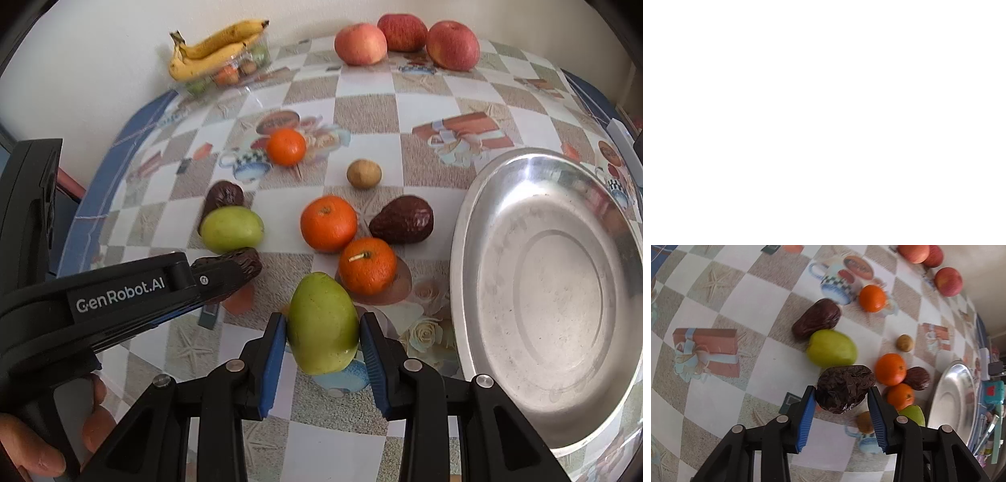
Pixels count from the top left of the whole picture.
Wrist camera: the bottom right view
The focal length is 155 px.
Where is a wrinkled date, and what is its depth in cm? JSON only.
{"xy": [845, 388], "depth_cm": 11.4}
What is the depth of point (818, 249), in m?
0.20
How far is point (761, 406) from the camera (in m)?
0.14
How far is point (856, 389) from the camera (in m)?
0.12
